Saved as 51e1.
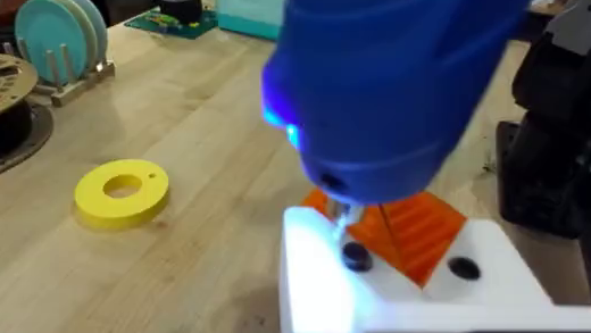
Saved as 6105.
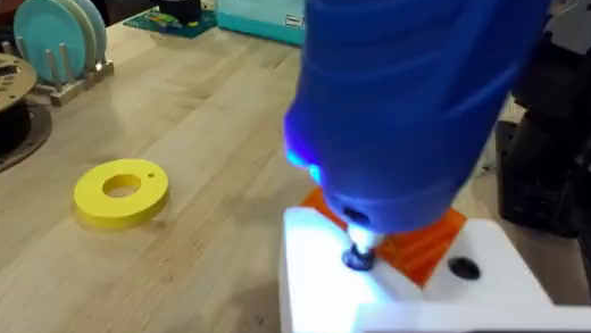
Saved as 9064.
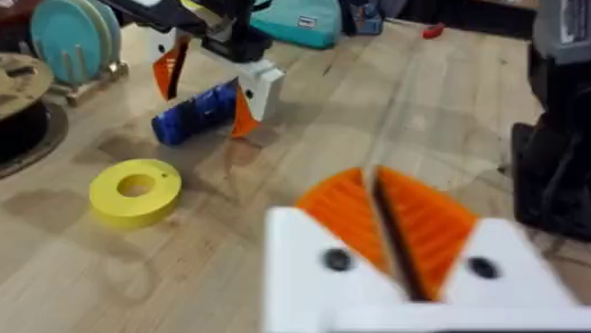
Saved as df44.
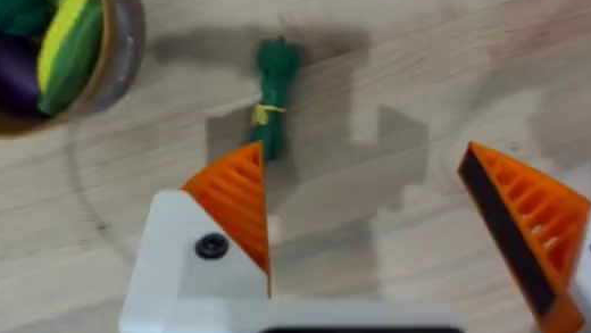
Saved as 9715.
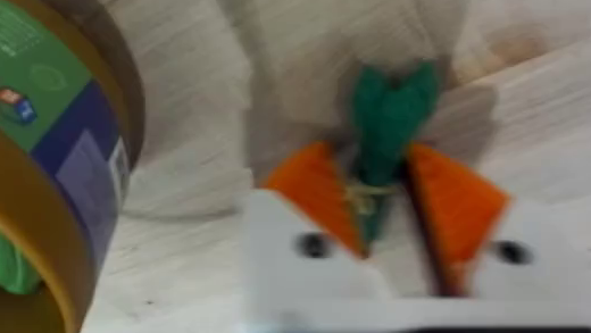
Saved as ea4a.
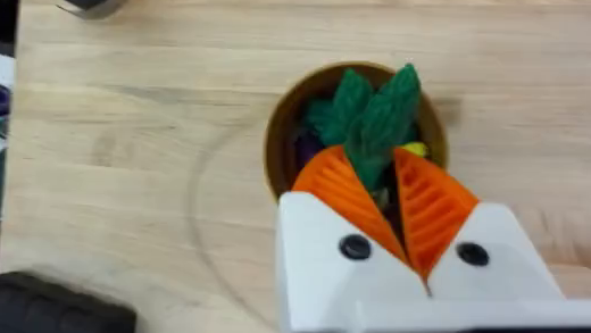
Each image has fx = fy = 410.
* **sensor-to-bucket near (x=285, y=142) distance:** 36.1 cm
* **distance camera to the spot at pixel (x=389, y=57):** 42.4 cm
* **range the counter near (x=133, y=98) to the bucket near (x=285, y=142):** 20.8 cm
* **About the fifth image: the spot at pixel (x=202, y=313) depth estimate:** 25.3 cm
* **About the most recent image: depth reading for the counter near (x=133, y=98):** 45.8 cm
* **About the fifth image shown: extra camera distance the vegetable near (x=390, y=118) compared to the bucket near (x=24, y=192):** 8.7 cm
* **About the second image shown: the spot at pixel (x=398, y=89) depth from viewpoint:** 10.9 cm
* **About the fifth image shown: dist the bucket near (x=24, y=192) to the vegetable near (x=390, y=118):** 14.4 cm
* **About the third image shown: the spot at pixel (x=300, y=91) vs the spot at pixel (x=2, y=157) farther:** The spot at pixel (x=300, y=91)
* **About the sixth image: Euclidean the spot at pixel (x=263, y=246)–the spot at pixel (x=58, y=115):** 28.8 cm
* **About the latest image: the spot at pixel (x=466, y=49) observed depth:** 41.4 cm
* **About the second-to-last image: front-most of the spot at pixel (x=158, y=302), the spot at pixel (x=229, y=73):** The spot at pixel (x=229, y=73)
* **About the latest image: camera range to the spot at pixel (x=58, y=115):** 46.9 cm
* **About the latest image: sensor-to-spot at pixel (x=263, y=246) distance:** 41.9 cm
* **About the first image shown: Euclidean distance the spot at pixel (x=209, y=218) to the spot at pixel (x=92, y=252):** 10.6 cm
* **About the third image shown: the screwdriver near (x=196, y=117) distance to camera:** 49.1 cm
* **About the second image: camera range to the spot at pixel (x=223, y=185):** 43.1 cm
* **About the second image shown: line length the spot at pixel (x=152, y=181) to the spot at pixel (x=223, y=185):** 7.2 cm
